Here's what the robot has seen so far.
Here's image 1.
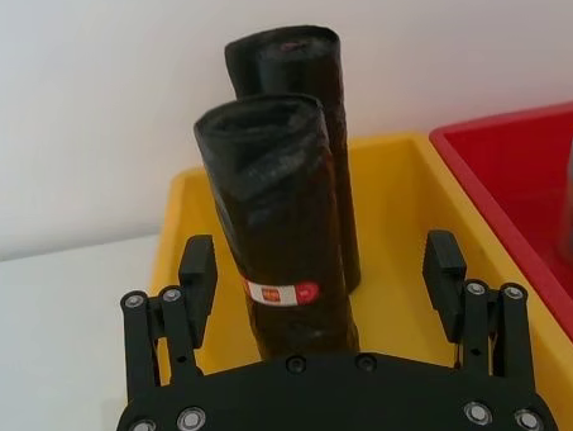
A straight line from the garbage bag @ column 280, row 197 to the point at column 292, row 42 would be 0.103 m long.
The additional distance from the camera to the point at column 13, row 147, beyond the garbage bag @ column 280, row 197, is 0.193 m.
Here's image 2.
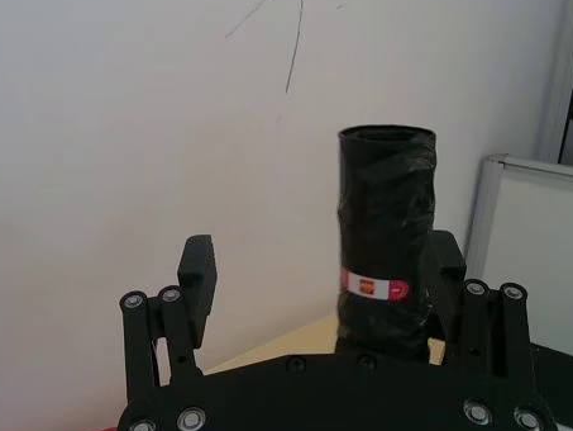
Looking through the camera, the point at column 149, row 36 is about 0.321 m away.
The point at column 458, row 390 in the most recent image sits 0.108 m from the camera.
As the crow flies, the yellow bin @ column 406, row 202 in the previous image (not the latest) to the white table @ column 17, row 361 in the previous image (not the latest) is 0.282 m.
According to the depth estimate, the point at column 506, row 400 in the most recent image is 0.105 m from the camera.
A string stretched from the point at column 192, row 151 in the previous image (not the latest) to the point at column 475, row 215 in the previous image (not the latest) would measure 0.217 m.
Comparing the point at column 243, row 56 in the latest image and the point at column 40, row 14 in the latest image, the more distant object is the point at column 243, row 56 in the latest image.
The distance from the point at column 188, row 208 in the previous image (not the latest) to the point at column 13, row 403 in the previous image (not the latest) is 0.154 m.
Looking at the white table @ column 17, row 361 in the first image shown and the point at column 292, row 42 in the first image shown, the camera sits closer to the point at column 292, row 42 in the first image shown.
